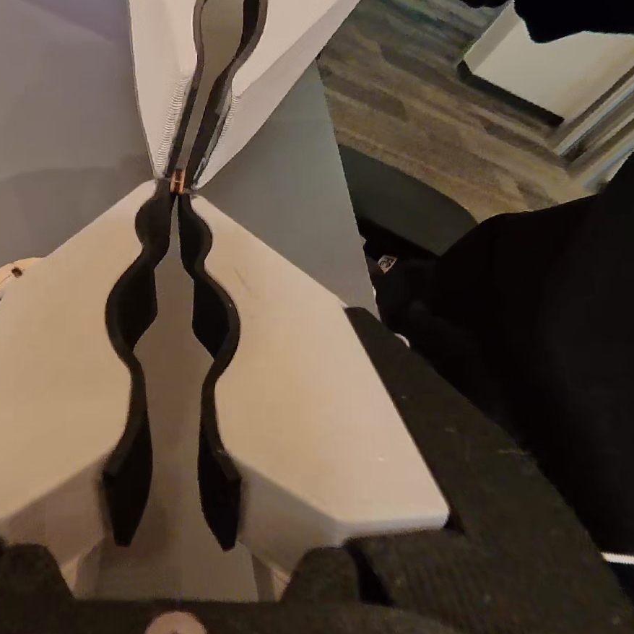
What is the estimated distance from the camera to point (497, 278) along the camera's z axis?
319 mm

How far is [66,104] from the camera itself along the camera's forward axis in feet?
0.85

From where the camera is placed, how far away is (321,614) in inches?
2.26

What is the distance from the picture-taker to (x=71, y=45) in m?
0.29

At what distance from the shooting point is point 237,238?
0.11 meters

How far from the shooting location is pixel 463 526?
7.3 cm

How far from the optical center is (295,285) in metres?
0.10

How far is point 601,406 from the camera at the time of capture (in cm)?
24.8

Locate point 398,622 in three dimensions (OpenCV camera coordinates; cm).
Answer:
(0.6, 2.7, 5.9)

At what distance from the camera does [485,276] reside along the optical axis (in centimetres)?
33.0
